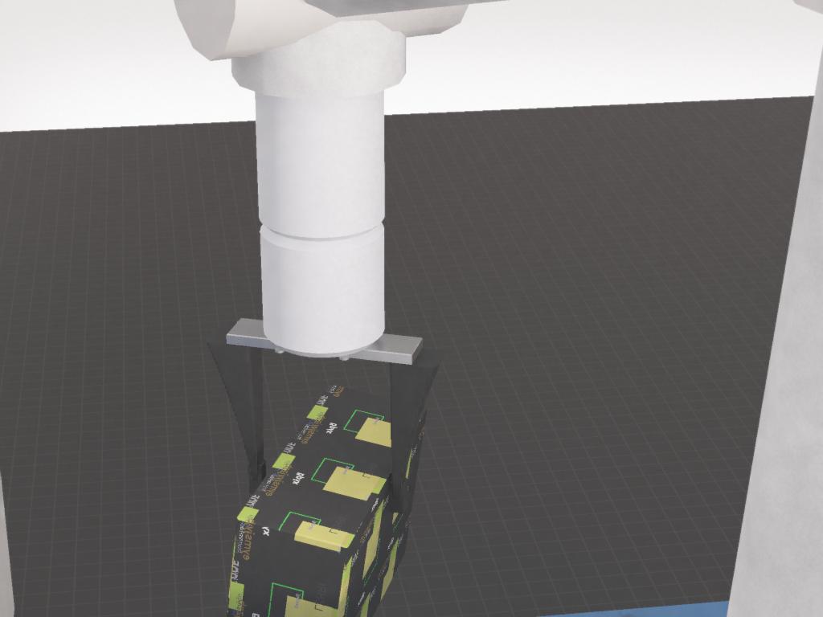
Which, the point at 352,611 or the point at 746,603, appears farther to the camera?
the point at 352,611

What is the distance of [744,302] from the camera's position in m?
3.622

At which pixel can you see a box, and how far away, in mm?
(325, 516), 910 mm

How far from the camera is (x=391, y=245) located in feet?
12.827

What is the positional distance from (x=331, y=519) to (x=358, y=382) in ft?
7.806

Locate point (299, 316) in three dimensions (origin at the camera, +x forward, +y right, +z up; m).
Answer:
(0.900, -0.055, -0.004)

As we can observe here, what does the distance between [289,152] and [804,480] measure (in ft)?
1.409

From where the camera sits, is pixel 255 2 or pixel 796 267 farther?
pixel 255 2

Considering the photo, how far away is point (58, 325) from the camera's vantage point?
3.519 metres

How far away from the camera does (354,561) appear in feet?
3.000

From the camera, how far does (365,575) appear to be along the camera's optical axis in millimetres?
954

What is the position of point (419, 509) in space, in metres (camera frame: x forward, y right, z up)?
(2.861, 0.012, -0.316)

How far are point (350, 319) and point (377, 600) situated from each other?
0.191m

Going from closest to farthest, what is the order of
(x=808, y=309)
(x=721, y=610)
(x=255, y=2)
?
(x=808, y=309) < (x=255, y=2) < (x=721, y=610)

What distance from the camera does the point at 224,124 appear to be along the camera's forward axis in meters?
4.695

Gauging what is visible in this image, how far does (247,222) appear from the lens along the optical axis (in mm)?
4041

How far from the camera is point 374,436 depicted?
0.990 meters

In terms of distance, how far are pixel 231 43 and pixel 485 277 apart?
9.634 ft
